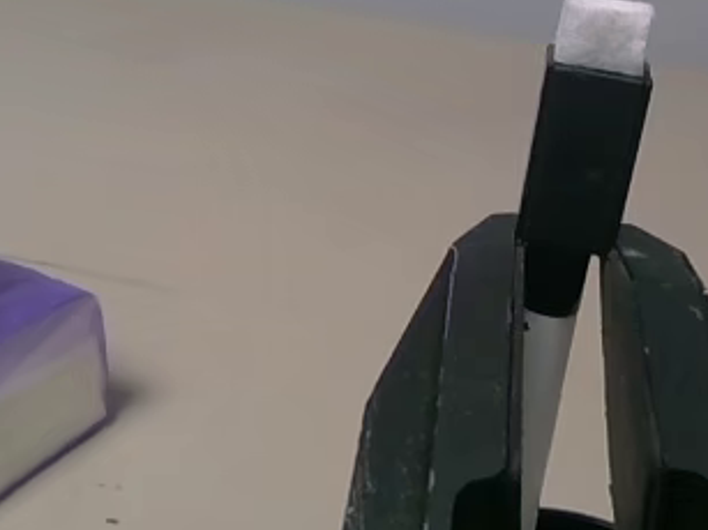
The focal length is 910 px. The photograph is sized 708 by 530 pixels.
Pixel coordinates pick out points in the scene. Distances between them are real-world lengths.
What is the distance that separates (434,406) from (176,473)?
290 mm

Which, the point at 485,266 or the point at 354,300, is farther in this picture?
the point at 354,300

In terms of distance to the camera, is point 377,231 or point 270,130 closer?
point 377,231

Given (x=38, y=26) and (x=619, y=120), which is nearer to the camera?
(x=619, y=120)

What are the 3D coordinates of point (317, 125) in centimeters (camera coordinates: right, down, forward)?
(-2.7, -10.5, 68.1)

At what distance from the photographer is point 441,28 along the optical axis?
3.105 ft

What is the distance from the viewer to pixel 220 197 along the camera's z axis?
22.41 inches

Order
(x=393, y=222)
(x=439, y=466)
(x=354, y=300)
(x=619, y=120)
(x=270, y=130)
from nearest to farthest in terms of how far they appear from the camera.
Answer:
(x=439, y=466), (x=619, y=120), (x=354, y=300), (x=393, y=222), (x=270, y=130)

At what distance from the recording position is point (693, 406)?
0.281ft

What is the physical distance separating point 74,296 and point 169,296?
119mm

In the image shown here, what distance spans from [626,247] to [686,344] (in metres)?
0.020

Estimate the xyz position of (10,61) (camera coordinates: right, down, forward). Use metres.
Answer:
(-0.283, -0.171, 0.776)

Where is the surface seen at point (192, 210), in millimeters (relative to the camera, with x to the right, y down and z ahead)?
(-94, -33, 552)

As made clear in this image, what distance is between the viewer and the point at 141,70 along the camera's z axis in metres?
0.772

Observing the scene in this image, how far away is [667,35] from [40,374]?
1.127m

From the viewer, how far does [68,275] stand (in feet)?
1.582

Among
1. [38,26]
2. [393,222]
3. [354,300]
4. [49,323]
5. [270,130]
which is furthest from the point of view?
[38,26]

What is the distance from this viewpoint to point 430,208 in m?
0.570

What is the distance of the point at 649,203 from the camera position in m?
0.597

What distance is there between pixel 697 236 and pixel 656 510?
514 millimetres

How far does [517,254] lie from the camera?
0.361 ft

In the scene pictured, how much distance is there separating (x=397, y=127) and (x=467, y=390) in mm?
613

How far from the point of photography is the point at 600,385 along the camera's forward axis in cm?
41.6
